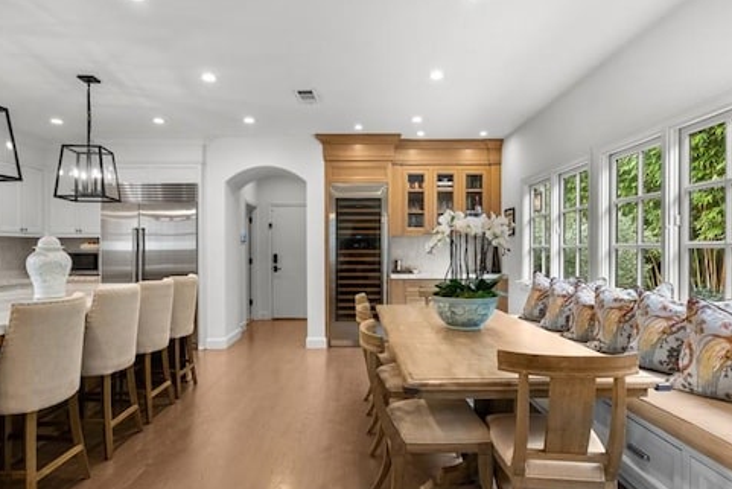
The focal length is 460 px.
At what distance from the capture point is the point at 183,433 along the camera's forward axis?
3167 mm

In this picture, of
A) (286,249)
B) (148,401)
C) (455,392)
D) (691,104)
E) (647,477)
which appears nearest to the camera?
(455,392)

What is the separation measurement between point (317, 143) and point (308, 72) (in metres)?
2.13

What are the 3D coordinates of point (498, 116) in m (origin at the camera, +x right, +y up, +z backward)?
(1.44, 1.40, -5.06)

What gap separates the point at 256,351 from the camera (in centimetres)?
572

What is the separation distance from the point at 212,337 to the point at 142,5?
415 centimetres

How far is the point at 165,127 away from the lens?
5.33 metres

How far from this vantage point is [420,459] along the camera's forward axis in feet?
9.19

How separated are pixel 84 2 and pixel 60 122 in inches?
120

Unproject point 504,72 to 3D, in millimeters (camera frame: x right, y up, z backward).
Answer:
(1124, 1400, -3769)

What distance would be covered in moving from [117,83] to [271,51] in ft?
5.10

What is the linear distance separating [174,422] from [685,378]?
10.6ft

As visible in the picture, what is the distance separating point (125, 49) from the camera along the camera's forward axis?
3222 millimetres

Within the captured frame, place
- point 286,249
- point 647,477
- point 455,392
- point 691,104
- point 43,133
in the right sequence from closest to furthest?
point 455,392 → point 647,477 → point 691,104 → point 43,133 → point 286,249

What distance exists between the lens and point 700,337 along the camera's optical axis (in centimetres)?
216

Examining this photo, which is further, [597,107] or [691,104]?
[597,107]

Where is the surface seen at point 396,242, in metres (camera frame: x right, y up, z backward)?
(0.42, 0.02, -6.45)

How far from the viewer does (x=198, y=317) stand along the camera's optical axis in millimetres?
5816

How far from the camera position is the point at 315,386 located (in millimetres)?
4236

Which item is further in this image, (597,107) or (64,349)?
(597,107)

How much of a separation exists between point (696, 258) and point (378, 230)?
11.8ft

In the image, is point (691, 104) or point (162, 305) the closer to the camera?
point (691, 104)

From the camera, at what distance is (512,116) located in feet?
16.6
